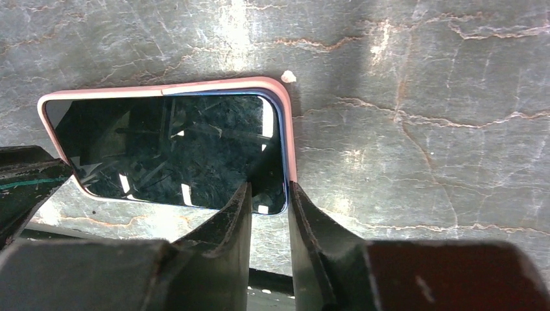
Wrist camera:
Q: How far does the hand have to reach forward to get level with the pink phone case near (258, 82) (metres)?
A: 0.032 m.
